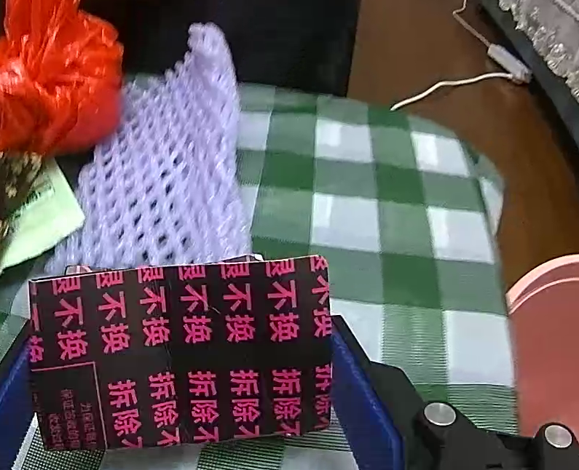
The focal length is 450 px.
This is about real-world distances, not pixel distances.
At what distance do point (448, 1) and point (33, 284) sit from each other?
5.527 ft

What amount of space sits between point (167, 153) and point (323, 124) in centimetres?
9.8

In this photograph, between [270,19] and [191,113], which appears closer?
[191,113]

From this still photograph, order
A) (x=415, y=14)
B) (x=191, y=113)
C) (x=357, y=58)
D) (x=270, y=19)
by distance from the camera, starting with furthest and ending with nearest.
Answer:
(x=415, y=14)
(x=357, y=58)
(x=270, y=19)
(x=191, y=113)

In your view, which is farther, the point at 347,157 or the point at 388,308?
the point at 347,157

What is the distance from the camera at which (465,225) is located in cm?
21.1

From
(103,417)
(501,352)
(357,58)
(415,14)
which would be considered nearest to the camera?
(103,417)

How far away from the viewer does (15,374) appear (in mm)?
82

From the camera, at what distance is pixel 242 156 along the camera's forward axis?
0.754ft

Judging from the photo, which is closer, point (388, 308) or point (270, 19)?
point (388, 308)

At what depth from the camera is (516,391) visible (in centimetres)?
15.6

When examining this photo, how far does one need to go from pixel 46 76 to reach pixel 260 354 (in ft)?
0.515

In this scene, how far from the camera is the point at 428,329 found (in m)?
0.172

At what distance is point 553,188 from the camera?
751 mm

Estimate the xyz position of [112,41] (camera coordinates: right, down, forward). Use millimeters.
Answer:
(-84, -97, 194)

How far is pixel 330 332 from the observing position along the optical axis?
110 millimetres

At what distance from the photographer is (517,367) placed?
0.165 m

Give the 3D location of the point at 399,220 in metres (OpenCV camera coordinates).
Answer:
(0.053, -0.006, 0.210)

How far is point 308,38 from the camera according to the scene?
244 mm

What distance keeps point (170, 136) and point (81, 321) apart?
0.420ft

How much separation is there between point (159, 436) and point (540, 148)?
37.61 inches

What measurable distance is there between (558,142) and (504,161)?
21.7 cm

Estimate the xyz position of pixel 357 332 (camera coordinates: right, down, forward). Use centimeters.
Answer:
(2.7, 3.7, 16.9)
